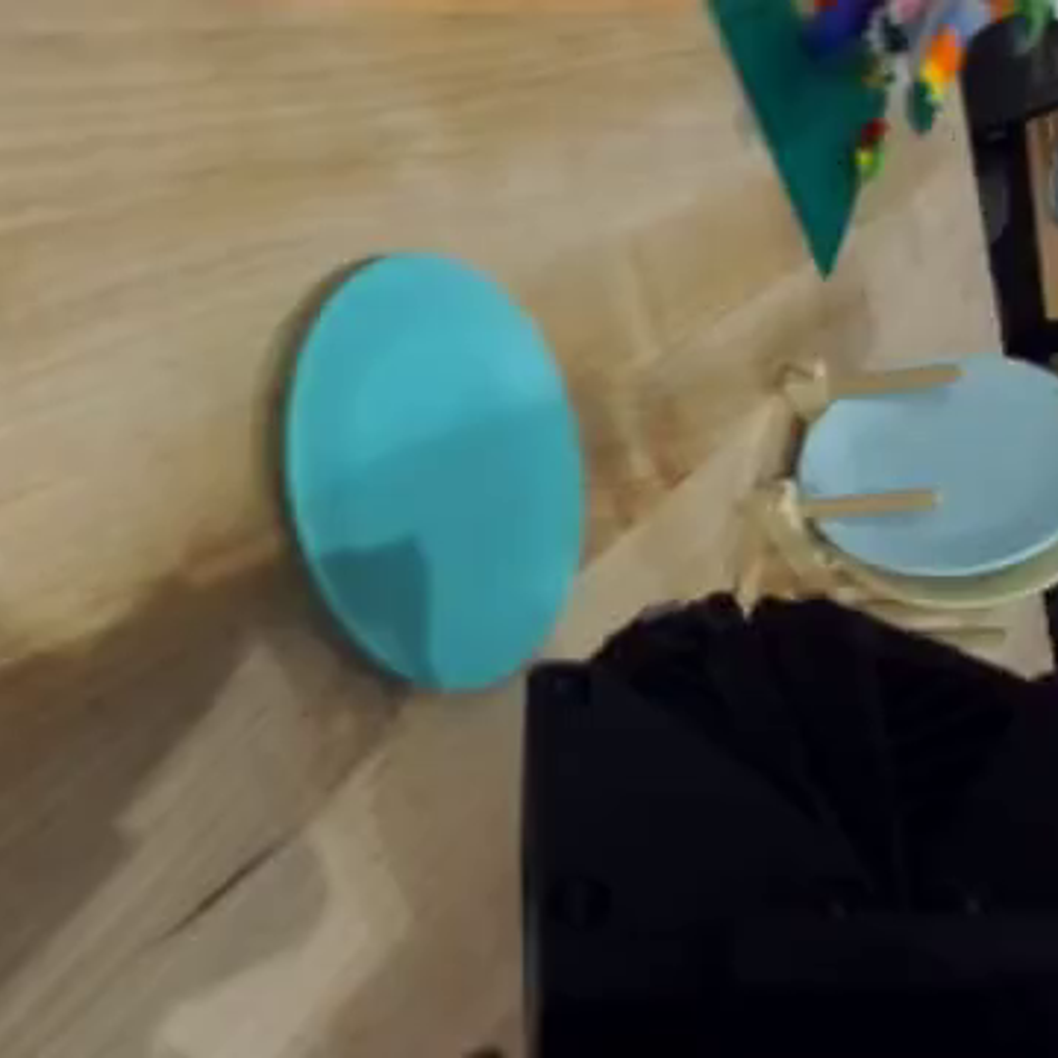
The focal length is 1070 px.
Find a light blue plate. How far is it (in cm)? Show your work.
Location: (433, 439)
Edges: (434, 257), (434, 686)
Size in the image = 686 − 257 = 429 px
Physical size ≈ 11.1 cm
Depth = focal length × physical size ÷ size in the image = 1070 × 11.1 ÷ 429 = 27.7 cm
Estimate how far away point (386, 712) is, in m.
0.27
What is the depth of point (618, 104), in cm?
37.6
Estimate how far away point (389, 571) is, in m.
0.27
